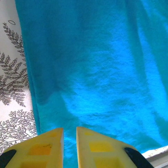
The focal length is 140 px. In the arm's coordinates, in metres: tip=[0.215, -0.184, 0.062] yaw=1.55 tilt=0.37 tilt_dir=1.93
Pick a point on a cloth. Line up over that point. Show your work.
Cloth: at (101, 70)
Spot straight below the gripper: (55, 107)
Offset right in the image ≈ 0.046 m
Offset up in the image ≈ 0.033 m
Image right, in the arm's axes = (cos(yaw), sin(yaw)) = (cos(1.55), sin(1.55)) = (0.021, 1.000)
Image up, in the arm's axes = (-sin(yaw), cos(yaw)) = (-1.000, 0.021)
Move = offset right × image right + offset up × image up = 0.046 × (0.021, 1.000) + 0.033 × (-1.000, 0.021) = (-0.032, 0.047) m
Target = tip + move = (0.215, -0.184) + (-0.032, 0.047) = (0.183, -0.137) m
Distance to move = √((-0.032)² + 0.047²) = 0.057 m
Lined up before moving (within 0.02 m)? 0.057 ≥ 0.02, so no
